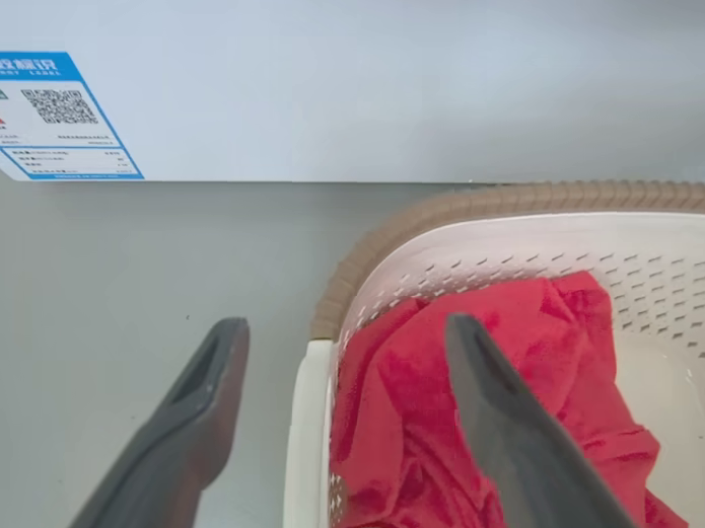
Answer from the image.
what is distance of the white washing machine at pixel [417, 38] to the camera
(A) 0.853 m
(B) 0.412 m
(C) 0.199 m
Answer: C
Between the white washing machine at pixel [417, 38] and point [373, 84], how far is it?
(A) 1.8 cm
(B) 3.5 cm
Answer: B
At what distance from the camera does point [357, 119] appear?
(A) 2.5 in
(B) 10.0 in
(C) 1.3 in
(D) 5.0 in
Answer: B
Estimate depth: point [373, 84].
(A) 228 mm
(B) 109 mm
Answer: A
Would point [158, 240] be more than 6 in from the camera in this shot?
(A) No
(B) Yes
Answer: B
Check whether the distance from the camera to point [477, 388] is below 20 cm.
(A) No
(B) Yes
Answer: B
